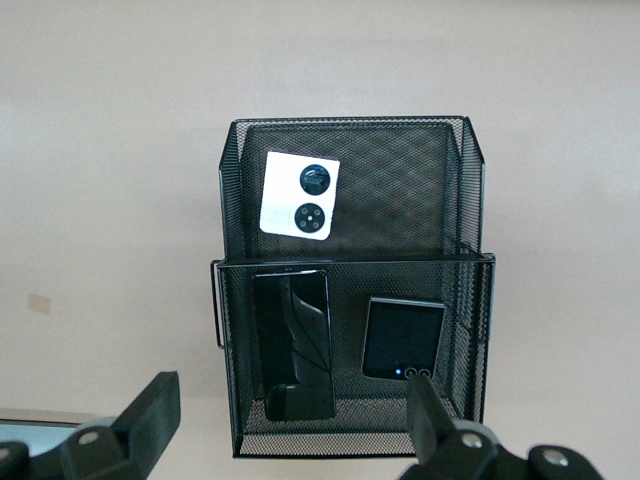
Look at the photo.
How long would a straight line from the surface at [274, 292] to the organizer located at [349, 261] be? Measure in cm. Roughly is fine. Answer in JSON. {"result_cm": 8}
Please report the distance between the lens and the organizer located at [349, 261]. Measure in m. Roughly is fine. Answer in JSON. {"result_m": 0.34}
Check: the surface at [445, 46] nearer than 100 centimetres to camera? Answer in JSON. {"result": true}
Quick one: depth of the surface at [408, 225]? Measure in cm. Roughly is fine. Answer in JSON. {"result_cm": 49}
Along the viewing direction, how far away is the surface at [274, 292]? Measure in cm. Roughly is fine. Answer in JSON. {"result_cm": 37}
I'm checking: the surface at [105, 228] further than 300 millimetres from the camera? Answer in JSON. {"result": true}
